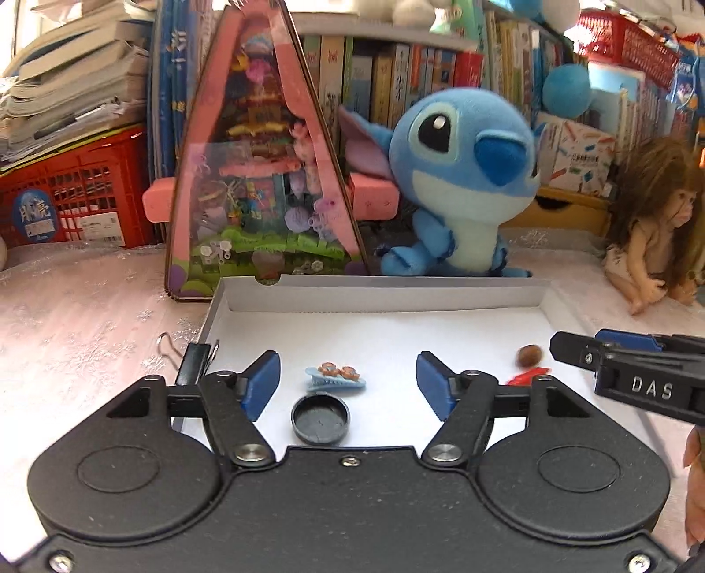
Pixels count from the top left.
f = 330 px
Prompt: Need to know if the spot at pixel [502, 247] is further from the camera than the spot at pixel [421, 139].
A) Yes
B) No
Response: A)

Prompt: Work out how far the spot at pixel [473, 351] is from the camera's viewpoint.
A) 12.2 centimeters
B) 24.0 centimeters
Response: B)

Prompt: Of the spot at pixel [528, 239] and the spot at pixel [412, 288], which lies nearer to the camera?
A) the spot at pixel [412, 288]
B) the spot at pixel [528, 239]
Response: A)

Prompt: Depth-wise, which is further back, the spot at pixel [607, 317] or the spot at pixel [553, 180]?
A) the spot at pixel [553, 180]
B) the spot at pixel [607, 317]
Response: A)

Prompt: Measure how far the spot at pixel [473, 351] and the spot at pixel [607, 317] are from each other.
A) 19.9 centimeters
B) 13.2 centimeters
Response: A)

